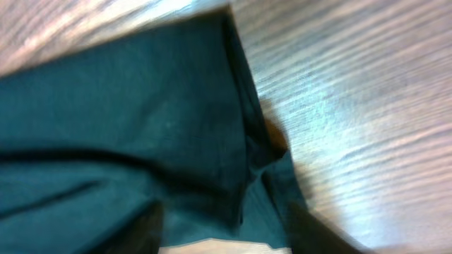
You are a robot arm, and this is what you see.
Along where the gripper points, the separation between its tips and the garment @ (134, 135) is seven centimetres.
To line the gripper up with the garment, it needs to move six centimetres to the left.
